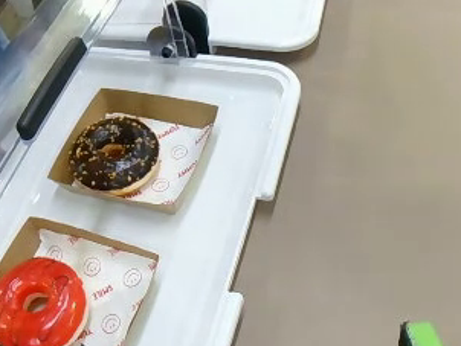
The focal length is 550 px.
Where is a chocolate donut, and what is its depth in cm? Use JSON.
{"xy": [115, 153], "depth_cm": 55.1}
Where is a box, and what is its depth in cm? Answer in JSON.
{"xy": [193, 115], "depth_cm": 58.2}
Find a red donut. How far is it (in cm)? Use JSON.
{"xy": [37, 333], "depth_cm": 43.8}
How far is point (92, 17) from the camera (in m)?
0.419
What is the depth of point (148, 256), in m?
0.485
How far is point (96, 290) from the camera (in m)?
0.491
